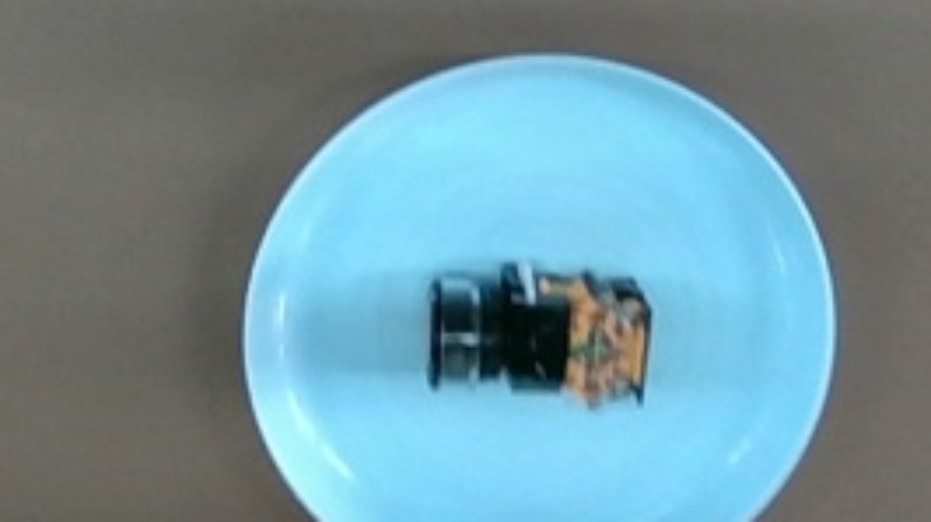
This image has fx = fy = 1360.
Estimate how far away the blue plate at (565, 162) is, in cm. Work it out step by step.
Real size ~ 18.3 cm
Edges: (246, 332), (834, 332)
Apparent size = 834 - 246 = 588 px
Distance from the camera = focal length * real size / apparent size = 1360 * 18.3 / 588 = 42.3 cm
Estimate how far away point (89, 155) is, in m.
0.416
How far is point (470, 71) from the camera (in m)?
0.396
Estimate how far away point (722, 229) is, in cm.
42.7
